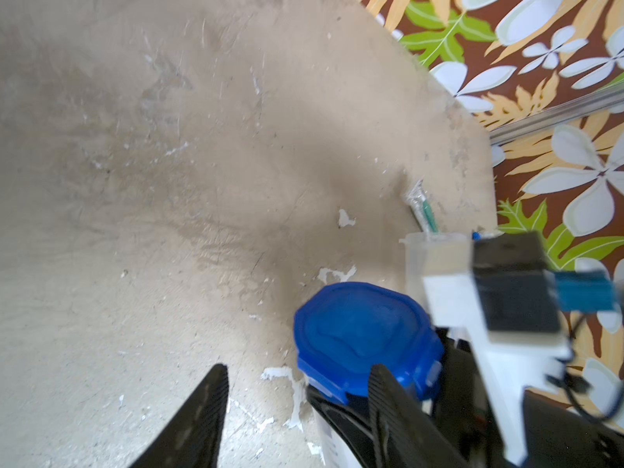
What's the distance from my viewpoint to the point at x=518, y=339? 11.0 cm
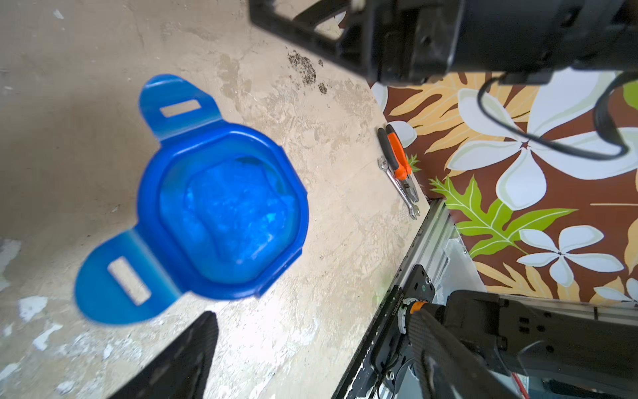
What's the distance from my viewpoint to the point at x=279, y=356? 25.6 cm
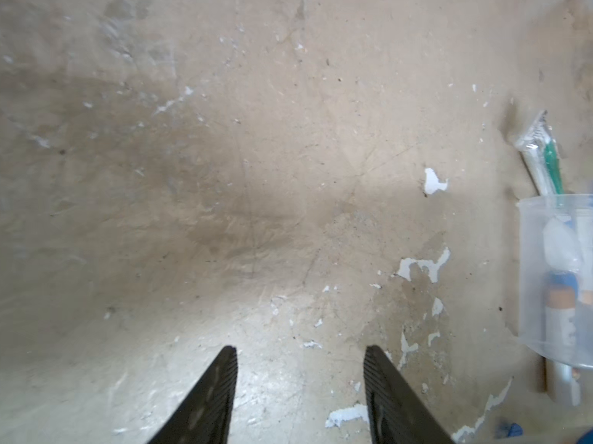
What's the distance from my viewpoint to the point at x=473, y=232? 23.7 cm
